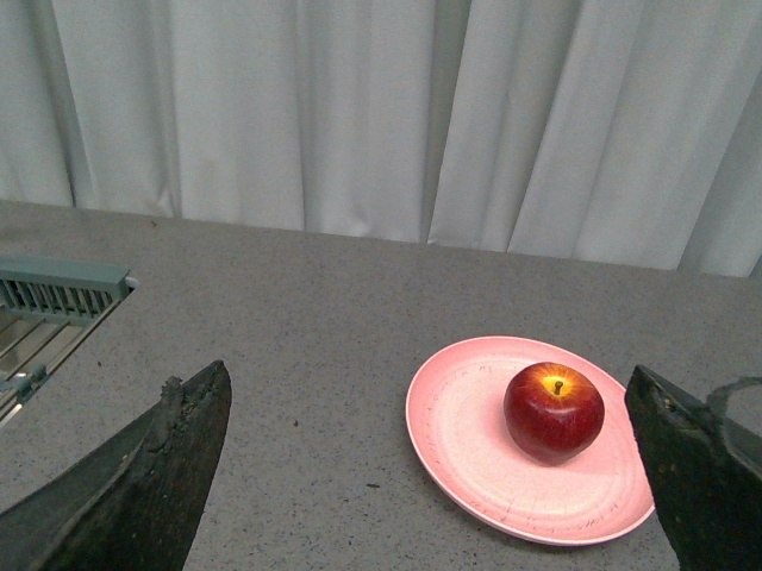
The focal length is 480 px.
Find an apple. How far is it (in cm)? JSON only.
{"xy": [554, 411], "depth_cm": 38.2}
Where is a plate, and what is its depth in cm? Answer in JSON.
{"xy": [593, 499], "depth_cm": 39.1}
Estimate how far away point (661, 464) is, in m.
0.088
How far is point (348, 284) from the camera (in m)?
0.648
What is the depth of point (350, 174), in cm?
71.7
